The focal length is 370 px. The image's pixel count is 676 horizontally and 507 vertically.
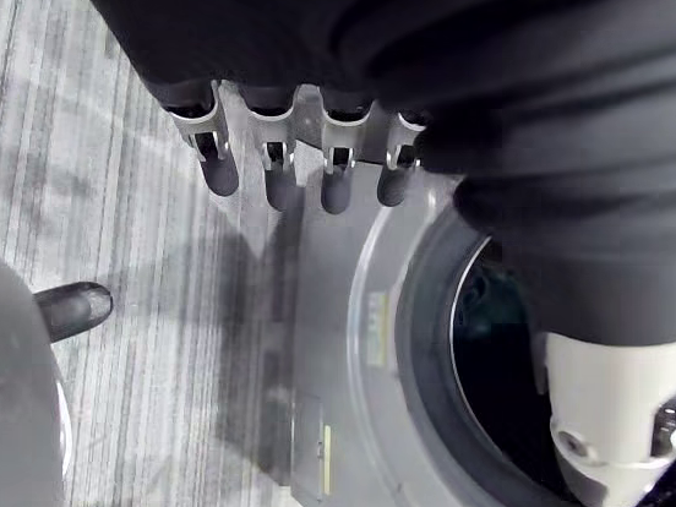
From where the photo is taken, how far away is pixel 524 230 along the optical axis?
0.07 m

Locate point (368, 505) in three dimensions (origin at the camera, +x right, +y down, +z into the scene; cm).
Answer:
(4.0, 33.9, 49.1)

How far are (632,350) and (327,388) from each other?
23.13 inches

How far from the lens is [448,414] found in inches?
15.04

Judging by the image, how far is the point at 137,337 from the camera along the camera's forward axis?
1.785ft

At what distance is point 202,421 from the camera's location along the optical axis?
0.57 m

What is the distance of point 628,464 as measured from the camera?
0.11 metres

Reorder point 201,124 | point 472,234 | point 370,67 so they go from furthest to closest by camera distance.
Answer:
point 472,234 > point 201,124 > point 370,67

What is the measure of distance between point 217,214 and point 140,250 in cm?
12.5

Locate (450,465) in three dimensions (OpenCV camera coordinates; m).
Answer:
(0.116, 0.219, 0.372)

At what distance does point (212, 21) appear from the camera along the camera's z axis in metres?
0.07

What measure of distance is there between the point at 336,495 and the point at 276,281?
364mm

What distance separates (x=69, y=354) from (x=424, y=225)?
49.4 cm

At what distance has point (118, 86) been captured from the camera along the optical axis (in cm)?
56.5

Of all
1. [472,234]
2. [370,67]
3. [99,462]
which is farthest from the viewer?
[99,462]

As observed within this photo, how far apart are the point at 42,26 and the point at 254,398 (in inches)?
24.48

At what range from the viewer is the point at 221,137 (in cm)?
14.2

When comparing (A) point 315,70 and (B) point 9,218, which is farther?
(B) point 9,218

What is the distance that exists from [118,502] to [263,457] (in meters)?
0.20

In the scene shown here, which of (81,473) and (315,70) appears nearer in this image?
(315,70)

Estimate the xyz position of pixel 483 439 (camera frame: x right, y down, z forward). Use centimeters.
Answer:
(14.1, 18.0, 34.9)

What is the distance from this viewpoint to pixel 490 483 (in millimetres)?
334

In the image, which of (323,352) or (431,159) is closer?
(431,159)
